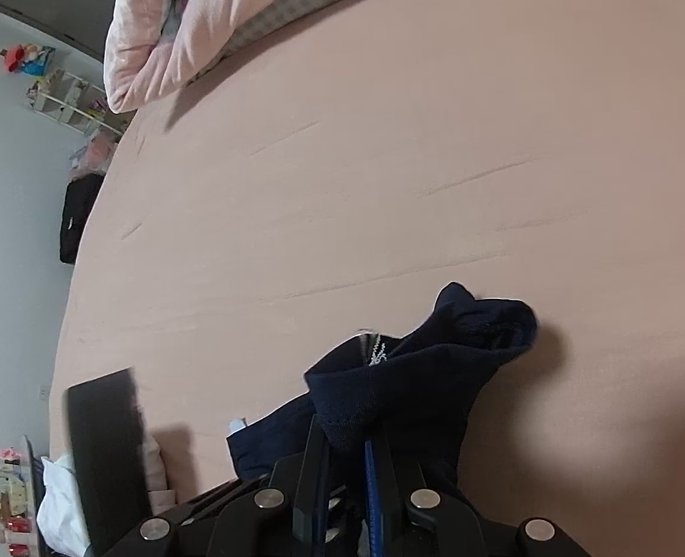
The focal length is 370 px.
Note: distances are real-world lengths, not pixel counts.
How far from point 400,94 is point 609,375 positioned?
10.30 inches

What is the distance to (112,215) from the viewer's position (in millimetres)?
730

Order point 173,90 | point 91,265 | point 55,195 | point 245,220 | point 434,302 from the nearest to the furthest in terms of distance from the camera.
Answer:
point 434,302
point 245,220
point 173,90
point 91,265
point 55,195

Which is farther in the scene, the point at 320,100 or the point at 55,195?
the point at 55,195

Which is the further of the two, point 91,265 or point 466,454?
point 91,265

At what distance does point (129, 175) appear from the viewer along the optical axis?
2.471 feet

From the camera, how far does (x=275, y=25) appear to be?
1.734ft

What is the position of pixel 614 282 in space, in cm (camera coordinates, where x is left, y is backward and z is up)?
(-13.5, -15.8, 0.3)

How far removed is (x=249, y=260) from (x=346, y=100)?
0.175 m

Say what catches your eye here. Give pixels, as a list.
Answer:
- quilt (241, 1)

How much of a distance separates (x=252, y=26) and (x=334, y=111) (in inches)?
13.95

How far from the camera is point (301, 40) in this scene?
46.9 cm

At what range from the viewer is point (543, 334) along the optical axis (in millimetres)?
174

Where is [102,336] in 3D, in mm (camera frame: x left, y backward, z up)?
(393, -538, -79)

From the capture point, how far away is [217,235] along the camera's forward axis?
390 mm

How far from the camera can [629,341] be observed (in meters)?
0.145

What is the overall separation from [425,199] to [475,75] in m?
0.120

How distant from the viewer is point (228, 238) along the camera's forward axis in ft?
1.228
